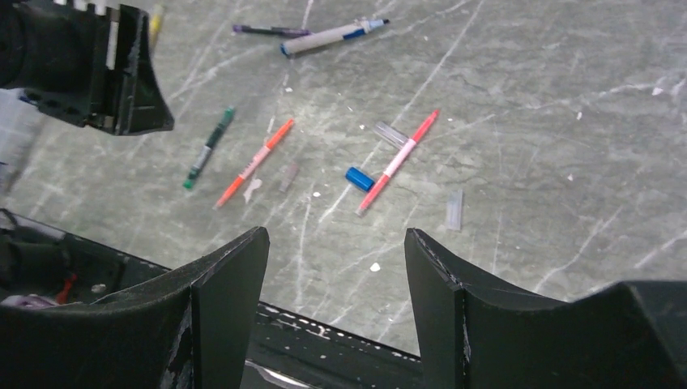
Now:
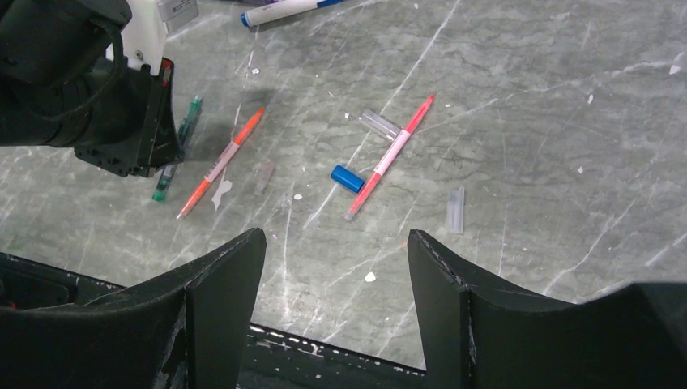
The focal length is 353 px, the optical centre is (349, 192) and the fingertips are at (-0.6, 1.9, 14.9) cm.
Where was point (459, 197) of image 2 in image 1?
[457, 198]
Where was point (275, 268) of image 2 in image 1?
[291, 256]
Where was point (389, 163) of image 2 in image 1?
[396, 167]
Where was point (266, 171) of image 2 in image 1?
[291, 171]
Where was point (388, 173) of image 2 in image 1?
[395, 176]
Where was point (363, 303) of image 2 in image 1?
[367, 290]
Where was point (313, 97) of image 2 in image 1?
[335, 111]
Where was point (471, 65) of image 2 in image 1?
[472, 86]
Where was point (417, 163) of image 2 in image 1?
[421, 168]
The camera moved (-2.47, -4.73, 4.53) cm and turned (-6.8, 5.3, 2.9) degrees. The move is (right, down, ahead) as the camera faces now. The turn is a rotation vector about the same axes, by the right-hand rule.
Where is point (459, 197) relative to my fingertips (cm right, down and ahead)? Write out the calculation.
In image 1: (457, 198)
Lens distortion: small
Without the rotation = (457, 198) rotated by (6.8, -5.3, -2.9) degrees = (422, 152)
Disparity in y = 152 − 197 = -45 px
Pixels from centre = 152 − 192 = -40 px
Depth = (focal length × move down − pixels from centre × move ahead) / disparity = (353 × (-4.73) − (-40) × 4.53) / (-45) = (-1669.69 − (-181.2)) / (-45) = -1488.49 / (-45) = 33.1 cm
Right of the camera = (x − centre x) × depth / focal length = (459 − 349) × 33.1 / 353 = 10.3 cm
Down from the camera = (y − centre y) × depth / focal length = (197 − 192) × 33.1 / 353 = 0.5 cm
From the fingertips = (right, down, depth) − fingertips = (10.3, 0.5, 33.1) − (-0.6, 1.9, 14.9) = (10.9, -1.4, 18.2) cm
Would the fingertips close on that exact spot? no
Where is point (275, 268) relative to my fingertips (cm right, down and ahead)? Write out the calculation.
In image 1: (291, 256)
Lens distortion: small
Without the rotation = (291, 256) rotated by (6.8, -5.3, -2.9) degrees = (260, 218)
Disparity in y = 218 − 268 = -50 px
Pixels from centre = 218 − 192 = 26 px
Depth = (focal length × move down − pixels from centre × move ahead) / disparity = (353 × (-4.73) − 26 × 4.53) / (-50) = (-1669.69 − 117.78) / (-50) = -1787.47 / (-50) = 35.7 cm
Right of the camera = (x − centre x) × depth / focal length = (275 − 349) × 35.7 / 353 = -7.5 cm
Down from the camera = (y − centre y) × depth / focal length = (268 − 192) × 35.7 / 353 = 7.7 cm
From the fingertips = (right, down, depth) − fingertips = (-7.5, 7.7, 35.7) − (-0.6, 1.9, 14.9) = (-6.9, 5.8, 20.8) cm
Would the fingertips close on that exact spot? no
